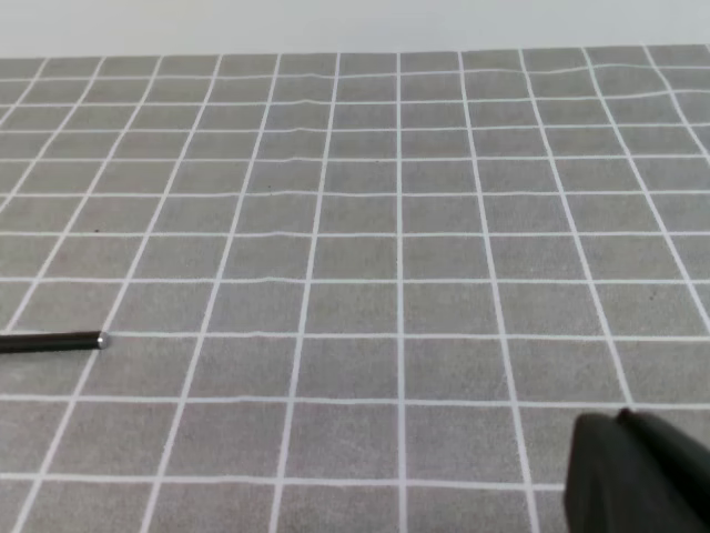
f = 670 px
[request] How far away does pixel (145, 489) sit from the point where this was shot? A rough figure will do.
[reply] 337 mm.
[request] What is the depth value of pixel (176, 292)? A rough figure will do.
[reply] 456 mm.
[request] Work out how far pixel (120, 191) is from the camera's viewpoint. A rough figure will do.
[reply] 563 mm.
